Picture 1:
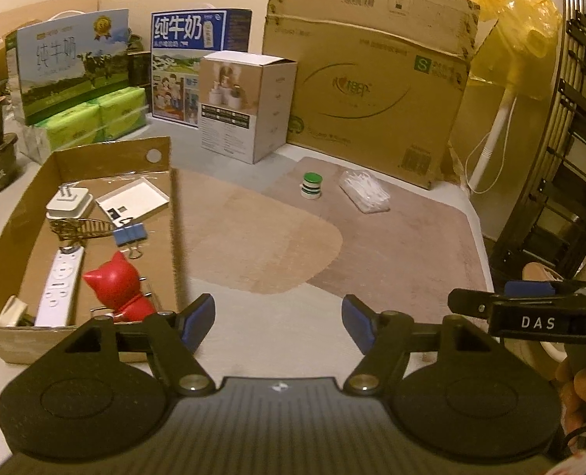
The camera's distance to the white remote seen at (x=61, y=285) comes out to 23 centimeters.
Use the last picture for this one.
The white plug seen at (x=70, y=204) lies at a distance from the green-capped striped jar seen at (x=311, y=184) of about 35 centimeters.
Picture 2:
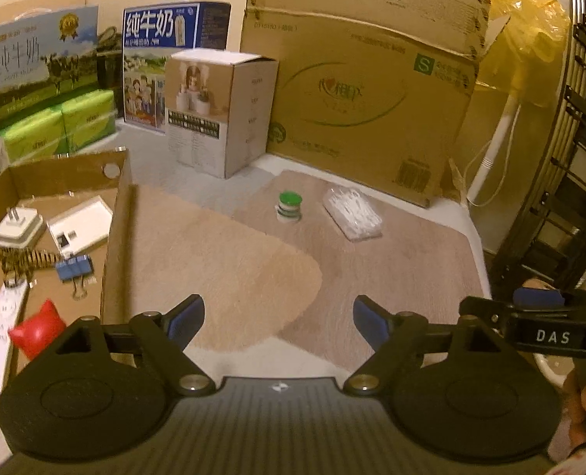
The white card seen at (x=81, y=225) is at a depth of 29 centimeters.
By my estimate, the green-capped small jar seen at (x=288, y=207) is 37 centimeters from the camera.
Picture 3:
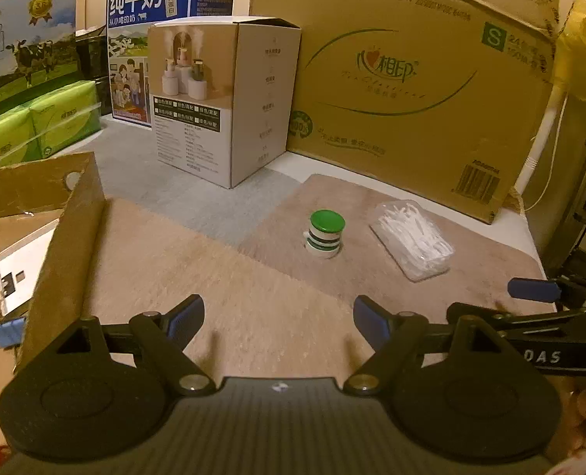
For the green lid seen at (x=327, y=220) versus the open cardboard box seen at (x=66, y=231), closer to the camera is the open cardboard box.
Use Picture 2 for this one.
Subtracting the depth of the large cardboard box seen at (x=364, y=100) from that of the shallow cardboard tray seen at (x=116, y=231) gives -16 centimeters.
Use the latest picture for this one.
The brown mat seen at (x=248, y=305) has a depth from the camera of 21 centimeters.
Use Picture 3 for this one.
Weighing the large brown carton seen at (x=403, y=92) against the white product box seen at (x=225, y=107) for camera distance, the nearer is the white product box.
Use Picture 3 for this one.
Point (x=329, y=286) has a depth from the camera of 23 centimeters.
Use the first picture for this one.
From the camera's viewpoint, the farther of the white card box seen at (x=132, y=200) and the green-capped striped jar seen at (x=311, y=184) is the green-capped striped jar.
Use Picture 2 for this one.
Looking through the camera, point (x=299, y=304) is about 29 centimeters away.
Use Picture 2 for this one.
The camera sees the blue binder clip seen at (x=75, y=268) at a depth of 23 centimeters.
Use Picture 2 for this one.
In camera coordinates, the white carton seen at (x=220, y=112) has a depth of 37 centimeters.
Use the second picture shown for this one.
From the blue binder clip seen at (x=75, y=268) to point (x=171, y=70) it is 31 centimeters.
